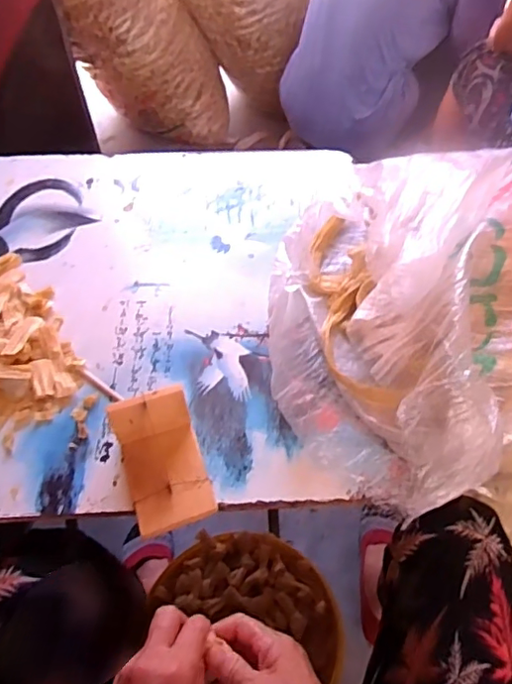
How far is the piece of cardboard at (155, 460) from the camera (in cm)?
53.9
